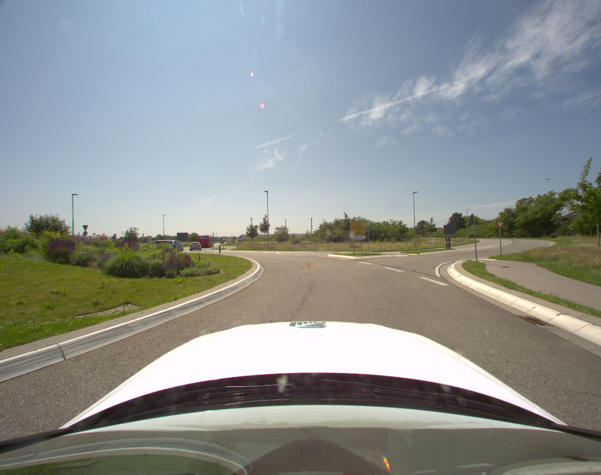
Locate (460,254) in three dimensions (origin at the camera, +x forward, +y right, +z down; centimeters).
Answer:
(2061, 1426, 166)

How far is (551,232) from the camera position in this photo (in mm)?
55241

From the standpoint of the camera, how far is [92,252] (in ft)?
26.3

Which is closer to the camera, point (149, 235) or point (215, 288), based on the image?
point (215, 288)

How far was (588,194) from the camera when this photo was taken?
16.6m

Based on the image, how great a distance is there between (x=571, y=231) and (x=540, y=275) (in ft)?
206

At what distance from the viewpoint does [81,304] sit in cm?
512

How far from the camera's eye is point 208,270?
820 cm

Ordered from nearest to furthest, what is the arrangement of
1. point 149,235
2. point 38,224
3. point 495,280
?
point 495,280, point 38,224, point 149,235

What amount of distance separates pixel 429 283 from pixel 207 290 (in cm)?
686

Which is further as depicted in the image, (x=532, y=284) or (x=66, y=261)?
(x=66, y=261)

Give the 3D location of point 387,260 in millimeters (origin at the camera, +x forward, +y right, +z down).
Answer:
(15189, 5565, 1645)

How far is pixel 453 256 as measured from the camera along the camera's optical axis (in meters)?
18.5

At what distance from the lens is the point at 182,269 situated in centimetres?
814

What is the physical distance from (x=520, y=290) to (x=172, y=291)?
9.38m

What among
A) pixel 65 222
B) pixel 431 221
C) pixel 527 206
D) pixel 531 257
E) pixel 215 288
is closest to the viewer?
pixel 215 288

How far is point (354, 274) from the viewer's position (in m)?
9.59

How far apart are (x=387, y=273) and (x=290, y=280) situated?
4.28 meters

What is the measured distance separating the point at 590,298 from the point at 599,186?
19.2m

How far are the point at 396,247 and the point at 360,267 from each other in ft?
75.4

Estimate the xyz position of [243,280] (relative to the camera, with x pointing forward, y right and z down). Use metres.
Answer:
(7.44, -2.01, 1.46)

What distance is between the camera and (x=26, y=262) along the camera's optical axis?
7.16 m

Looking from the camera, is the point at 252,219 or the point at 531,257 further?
the point at 252,219
